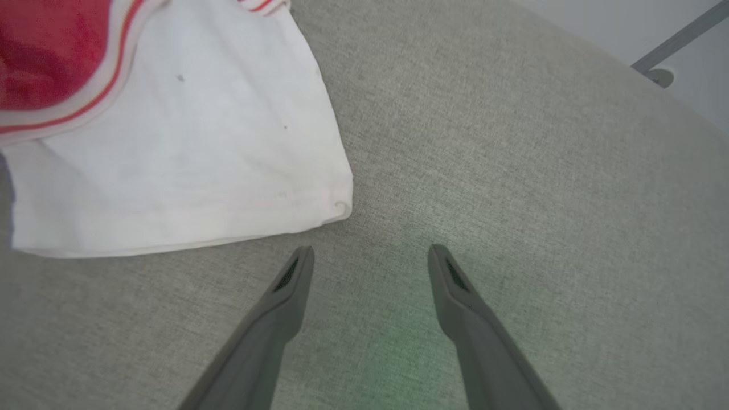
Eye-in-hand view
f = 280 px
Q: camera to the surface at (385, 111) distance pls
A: 15.4 cm.
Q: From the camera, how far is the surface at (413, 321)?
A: 13.2 cm.
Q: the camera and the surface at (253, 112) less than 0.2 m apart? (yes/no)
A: Yes.
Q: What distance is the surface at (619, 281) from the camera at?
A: 16.2 cm.
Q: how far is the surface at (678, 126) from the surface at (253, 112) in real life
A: 32.1 cm.
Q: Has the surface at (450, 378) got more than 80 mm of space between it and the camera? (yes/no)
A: Yes.
